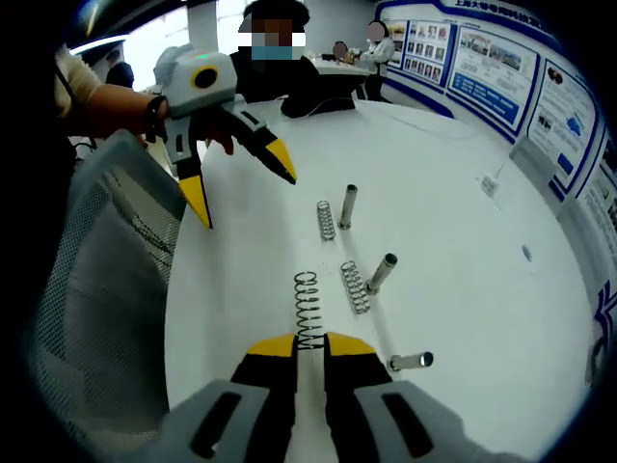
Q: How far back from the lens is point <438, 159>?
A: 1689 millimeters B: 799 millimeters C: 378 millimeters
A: C
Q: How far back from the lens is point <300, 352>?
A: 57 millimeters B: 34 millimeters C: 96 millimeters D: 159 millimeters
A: D
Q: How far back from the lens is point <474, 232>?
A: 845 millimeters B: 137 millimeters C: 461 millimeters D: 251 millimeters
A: D
